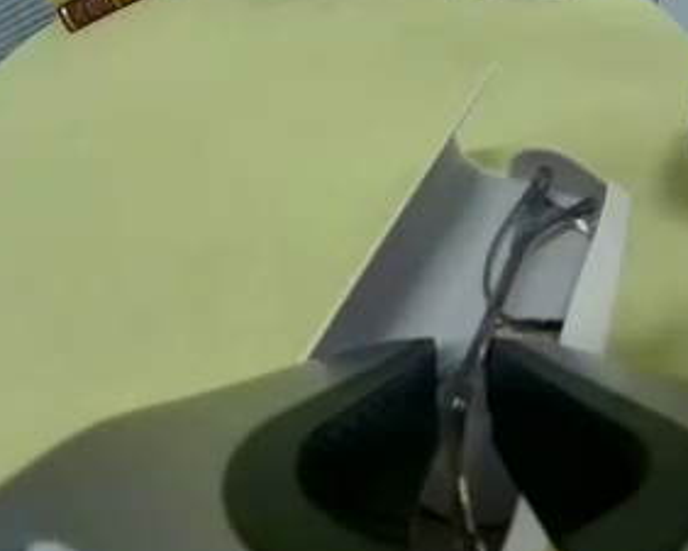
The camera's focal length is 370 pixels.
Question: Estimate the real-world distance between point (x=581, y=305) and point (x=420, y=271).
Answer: 2.6 inches

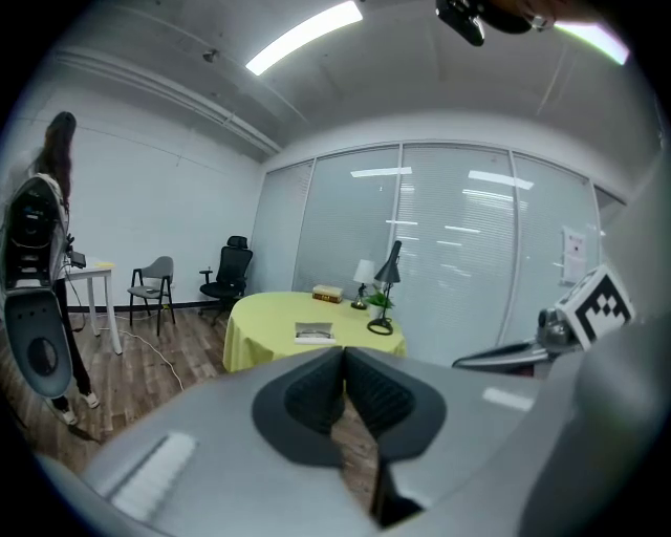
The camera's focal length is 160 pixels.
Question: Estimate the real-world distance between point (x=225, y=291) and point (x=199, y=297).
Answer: 23.9 inches

